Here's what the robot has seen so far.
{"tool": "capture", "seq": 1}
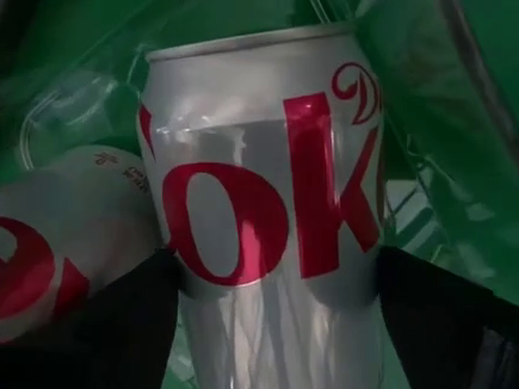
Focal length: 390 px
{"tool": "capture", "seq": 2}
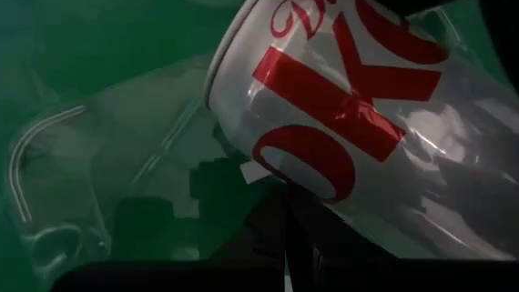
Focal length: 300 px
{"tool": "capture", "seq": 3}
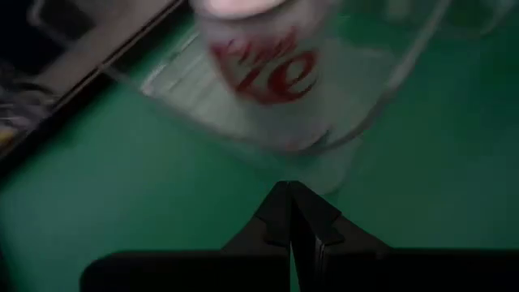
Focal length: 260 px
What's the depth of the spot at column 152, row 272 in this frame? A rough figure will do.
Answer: ~36 millimetres.
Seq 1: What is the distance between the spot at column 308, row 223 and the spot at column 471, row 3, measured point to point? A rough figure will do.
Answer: ~82 millimetres.
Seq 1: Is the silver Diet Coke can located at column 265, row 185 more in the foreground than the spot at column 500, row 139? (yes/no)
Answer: Yes.
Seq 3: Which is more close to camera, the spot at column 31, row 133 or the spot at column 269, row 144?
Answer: The spot at column 269, row 144.
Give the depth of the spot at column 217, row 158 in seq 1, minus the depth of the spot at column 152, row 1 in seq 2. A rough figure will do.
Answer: -67 millimetres.
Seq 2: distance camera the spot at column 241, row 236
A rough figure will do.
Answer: ~67 millimetres.
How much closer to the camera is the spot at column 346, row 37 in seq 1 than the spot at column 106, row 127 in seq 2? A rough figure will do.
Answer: 56 millimetres.
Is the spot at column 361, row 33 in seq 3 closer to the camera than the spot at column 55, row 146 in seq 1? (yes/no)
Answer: No.
